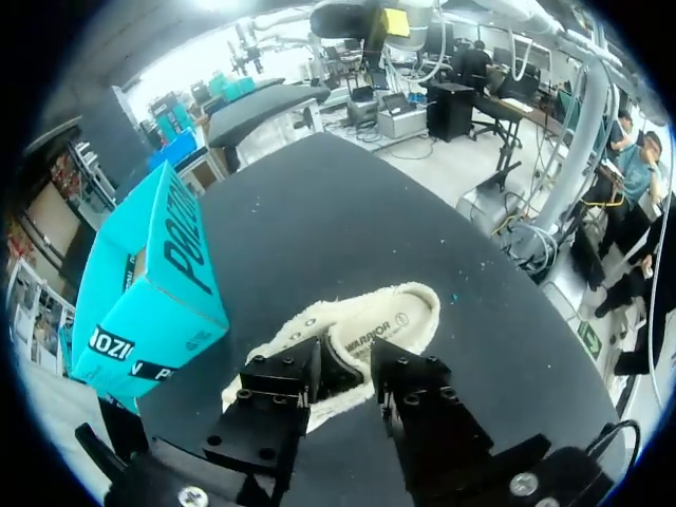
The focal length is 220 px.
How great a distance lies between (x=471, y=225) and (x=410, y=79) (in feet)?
7.168

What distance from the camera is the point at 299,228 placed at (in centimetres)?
35.2

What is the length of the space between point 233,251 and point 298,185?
18.2 centimetres

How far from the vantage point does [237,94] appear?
1690mm

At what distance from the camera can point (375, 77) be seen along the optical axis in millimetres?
212

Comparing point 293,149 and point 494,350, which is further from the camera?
point 293,149

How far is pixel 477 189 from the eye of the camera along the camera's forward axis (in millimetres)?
919

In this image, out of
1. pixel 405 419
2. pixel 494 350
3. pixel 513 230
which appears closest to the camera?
pixel 405 419

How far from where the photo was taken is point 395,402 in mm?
72

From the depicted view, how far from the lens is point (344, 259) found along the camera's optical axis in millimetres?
306

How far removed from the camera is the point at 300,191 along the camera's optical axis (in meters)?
0.406

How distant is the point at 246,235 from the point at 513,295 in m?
0.432

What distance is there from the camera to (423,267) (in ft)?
0.916

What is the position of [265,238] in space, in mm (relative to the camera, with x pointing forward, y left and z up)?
(352, 137, 40)

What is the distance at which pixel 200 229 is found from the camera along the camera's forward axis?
0.379 m

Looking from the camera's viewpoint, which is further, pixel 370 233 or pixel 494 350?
pixel 370 233

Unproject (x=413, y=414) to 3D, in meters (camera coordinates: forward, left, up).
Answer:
(0.064, -0.024, -0.055)

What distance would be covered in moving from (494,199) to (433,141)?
1.275 m

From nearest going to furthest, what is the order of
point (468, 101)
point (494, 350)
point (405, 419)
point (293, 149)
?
1. point (405, 419)
2. point (494, 350)
3. point (293, 149)
4. point (468, 101)

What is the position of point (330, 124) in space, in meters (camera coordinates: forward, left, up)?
(2.173, 0.205, 1.568)

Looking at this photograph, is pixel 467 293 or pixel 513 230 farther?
pixel 513 230

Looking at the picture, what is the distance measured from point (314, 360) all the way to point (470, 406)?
20.0cm

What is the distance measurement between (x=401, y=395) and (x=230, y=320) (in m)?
0.279
